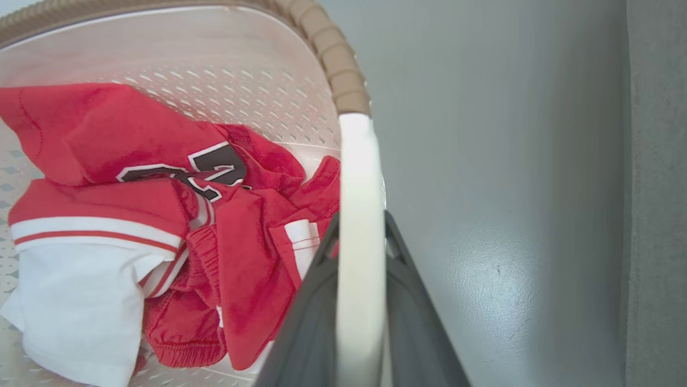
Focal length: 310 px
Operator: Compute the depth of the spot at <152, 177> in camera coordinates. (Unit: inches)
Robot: Its depth is about 8.0 inches.
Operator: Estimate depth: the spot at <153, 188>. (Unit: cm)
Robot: 19.3 centimetres from the camera.
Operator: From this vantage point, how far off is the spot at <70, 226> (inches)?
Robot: Roughly 7.3 inches from the viewpoint.
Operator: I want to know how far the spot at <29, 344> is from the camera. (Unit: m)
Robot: About 0.192 metres from the camera.
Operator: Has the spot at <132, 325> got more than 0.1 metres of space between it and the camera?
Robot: Yes.
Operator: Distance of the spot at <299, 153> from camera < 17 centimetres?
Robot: No.
